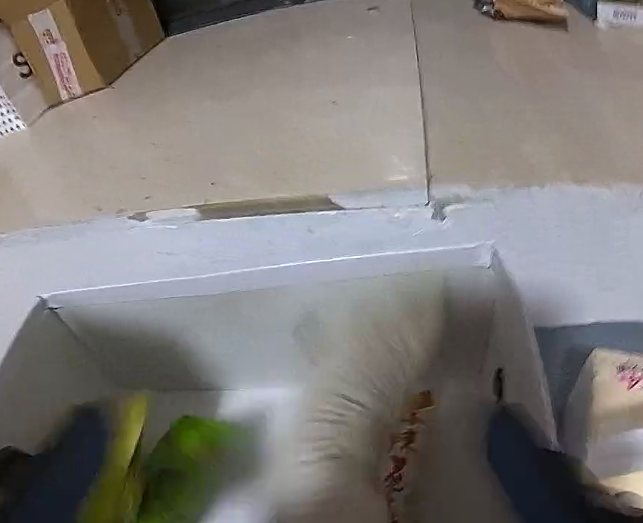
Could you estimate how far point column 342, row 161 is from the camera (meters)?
It's 0.278 m away.

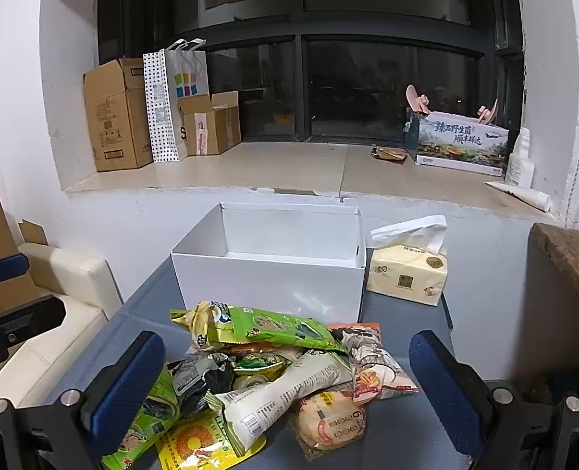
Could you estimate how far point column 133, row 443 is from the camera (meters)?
It's 0.224 m away.

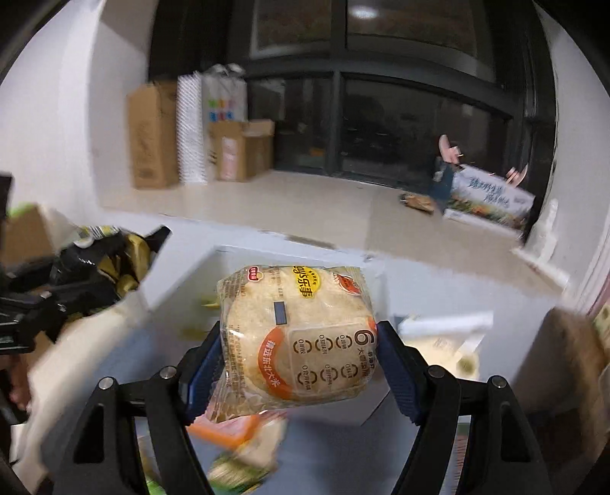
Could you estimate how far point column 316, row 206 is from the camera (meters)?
It's 0.559 m away.

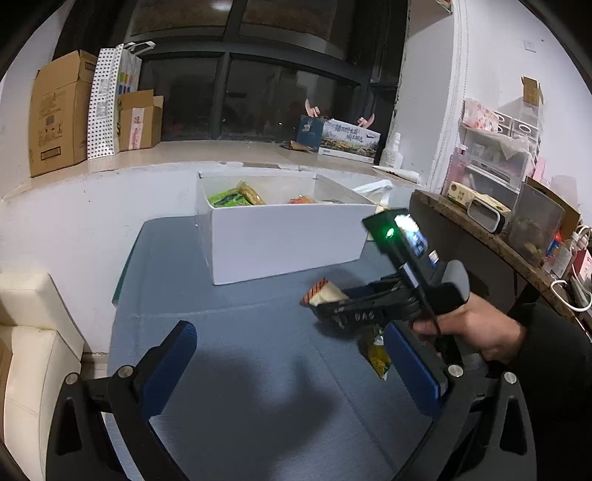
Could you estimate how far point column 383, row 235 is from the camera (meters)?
It's 0.195 m away.

